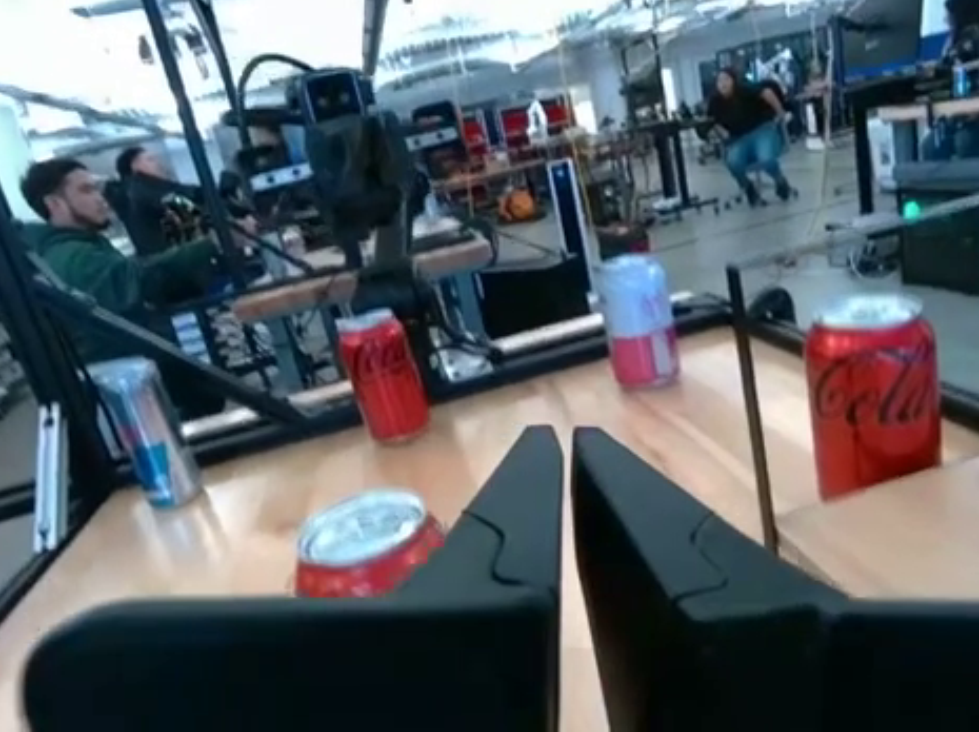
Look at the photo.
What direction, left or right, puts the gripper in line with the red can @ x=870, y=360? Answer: right
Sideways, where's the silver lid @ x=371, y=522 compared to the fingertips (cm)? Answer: left: 5.8 centimetres
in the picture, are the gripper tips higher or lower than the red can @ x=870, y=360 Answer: lower
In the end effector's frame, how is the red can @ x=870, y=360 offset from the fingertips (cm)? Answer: right: 18.5 centimetres, then down: 7.1 centimetres, then forward: 23.0 centimetres
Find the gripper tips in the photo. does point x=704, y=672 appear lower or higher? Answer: lower
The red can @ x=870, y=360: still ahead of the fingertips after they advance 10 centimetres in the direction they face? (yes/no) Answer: yes
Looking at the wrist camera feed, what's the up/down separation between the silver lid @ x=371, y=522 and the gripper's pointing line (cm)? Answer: down: 10.0 centimetres
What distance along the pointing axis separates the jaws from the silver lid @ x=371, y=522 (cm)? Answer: 12.8 centimetres
